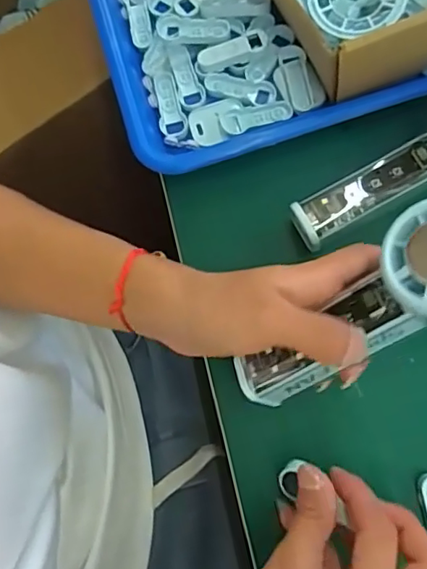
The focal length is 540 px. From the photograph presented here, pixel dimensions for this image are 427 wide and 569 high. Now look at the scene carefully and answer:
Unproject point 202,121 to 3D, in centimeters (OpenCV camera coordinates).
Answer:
(-0.6, -11.7, 36.8)

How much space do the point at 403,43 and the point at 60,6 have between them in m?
0.49

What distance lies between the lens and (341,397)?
331mm

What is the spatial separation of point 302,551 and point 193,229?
20.1cm

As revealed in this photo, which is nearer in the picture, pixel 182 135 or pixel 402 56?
pixel 402 56

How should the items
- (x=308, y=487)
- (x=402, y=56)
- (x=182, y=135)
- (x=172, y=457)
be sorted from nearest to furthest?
1. (x=308, y=487)
2. (x=402, y=56)
3. (x=182, y=135)
4. (x=172, y=457)

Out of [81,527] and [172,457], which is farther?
[172,457]

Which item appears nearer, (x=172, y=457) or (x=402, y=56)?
(x=402, y=56)

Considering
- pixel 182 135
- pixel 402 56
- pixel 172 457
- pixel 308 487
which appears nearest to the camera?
pixel 308 487

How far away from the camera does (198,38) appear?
36.5cm

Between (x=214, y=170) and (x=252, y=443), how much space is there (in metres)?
0.17

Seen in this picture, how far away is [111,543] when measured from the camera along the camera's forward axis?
380 mm

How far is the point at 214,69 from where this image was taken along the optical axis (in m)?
0.36

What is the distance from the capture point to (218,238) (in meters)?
0.37

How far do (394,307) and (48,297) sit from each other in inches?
7.62

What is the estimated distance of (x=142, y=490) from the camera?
394 millimetres

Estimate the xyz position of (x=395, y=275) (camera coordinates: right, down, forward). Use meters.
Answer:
(0.088, -0.006, 0.253)

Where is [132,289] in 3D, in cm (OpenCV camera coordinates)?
(-4.2, 0.0, 29.2)

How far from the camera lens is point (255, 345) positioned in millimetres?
269

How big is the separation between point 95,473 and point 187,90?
0.880 feet

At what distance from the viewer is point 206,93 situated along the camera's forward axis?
1.201 feet

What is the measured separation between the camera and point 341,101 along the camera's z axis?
337mm

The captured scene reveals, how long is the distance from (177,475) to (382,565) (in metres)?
0.19
